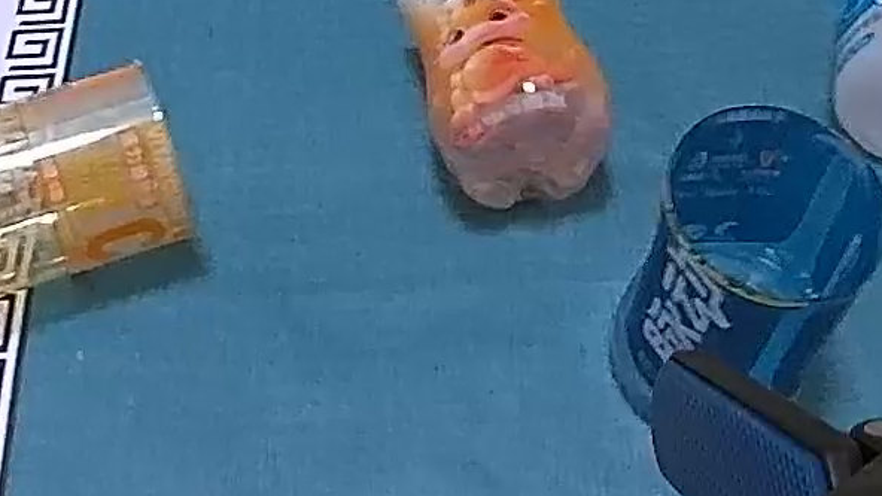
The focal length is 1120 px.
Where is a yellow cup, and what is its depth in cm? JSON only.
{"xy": [55, 191], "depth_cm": 32.2}
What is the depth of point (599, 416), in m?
0.323
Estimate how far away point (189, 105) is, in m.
0.410
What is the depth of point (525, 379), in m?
0.332
